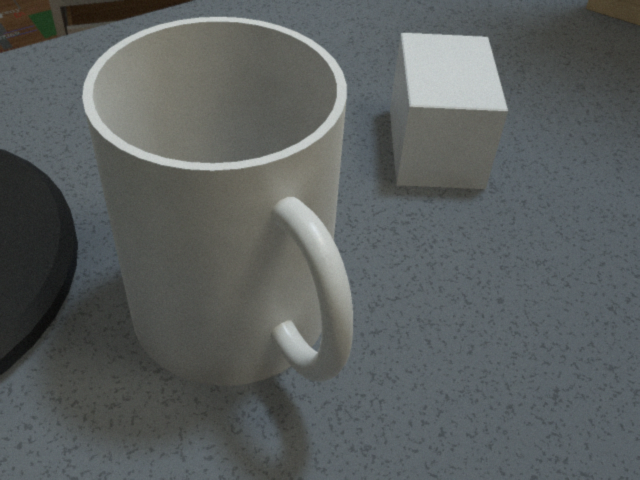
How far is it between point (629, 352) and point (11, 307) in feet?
0.824

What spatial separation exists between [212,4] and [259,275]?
300 mm

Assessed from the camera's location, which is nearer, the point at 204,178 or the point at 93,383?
the point at 204,178

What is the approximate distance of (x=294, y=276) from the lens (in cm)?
25.5

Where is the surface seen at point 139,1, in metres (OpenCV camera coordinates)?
(-0.428, -0.566, 1.747)

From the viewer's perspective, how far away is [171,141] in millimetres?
291

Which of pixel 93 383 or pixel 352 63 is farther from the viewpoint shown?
pixel 352 63

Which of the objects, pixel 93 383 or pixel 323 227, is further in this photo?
pixel 93 383

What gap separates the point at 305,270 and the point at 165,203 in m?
0.061

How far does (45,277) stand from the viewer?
0.976 ft

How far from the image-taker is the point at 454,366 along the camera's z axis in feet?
0.981

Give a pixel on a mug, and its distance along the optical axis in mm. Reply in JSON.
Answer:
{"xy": [229, 217], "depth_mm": 222}

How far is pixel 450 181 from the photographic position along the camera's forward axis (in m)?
0.370

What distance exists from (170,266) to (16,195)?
12.7cm

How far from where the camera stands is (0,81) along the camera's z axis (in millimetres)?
417

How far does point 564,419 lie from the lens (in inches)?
11.21

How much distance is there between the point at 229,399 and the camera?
0.930 feet

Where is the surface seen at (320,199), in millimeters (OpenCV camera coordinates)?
(0, -13, 240)
